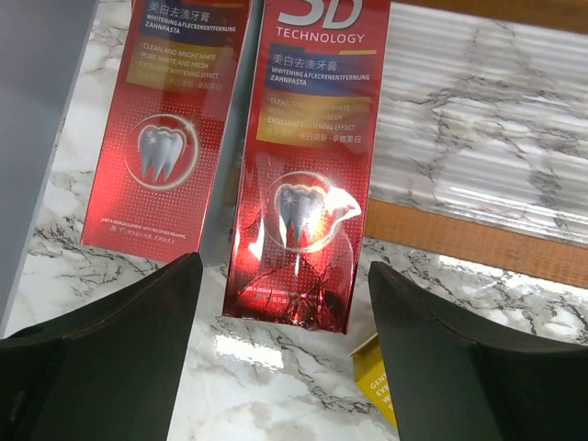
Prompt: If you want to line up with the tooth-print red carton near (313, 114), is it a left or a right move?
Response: right

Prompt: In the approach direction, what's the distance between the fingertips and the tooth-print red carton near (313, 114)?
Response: 55 mm

